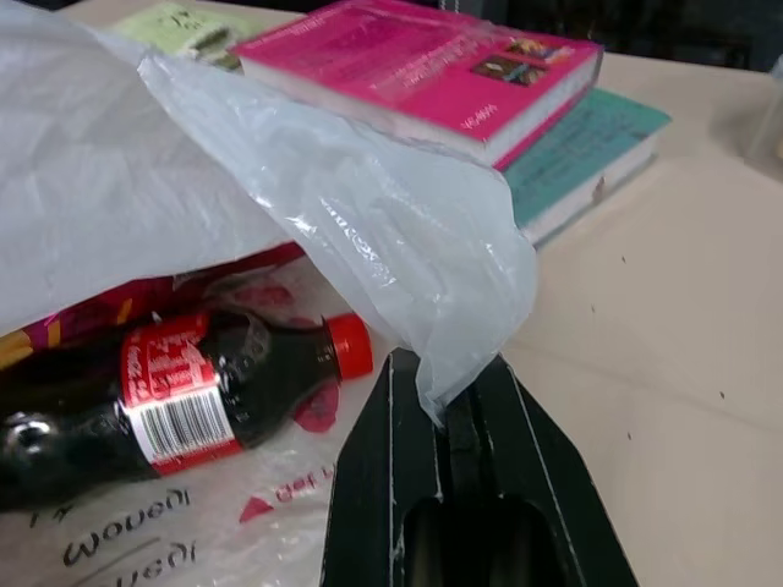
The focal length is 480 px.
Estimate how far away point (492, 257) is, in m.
0.08
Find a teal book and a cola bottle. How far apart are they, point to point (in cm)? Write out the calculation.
Teal book: at (600, 146), depth ≈ 30.8 cm
Cola bottle: at (164, 398), depth ≈ 16.6 cm
Gap in the image plane ≈ 25.1 cm
Depth gap = 30.8 − 16.6 = 14.2 cm
Distance = √(gap in the image plane² + depth gap²) = √(25.1² + 14.2²) = 28.8 cm
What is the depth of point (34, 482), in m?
0.16
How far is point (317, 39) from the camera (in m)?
0.36
